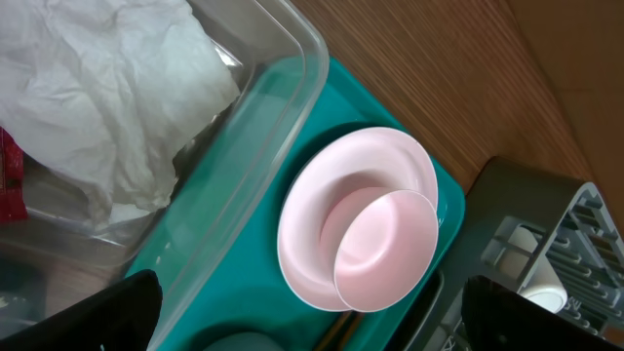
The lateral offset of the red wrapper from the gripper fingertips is 6.6 in to the left.
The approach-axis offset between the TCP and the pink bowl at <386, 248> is 8.0 in.
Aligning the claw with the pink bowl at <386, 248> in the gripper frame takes 3.1 in to the right and 5.8 in down.
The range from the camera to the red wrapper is 7.0 in.
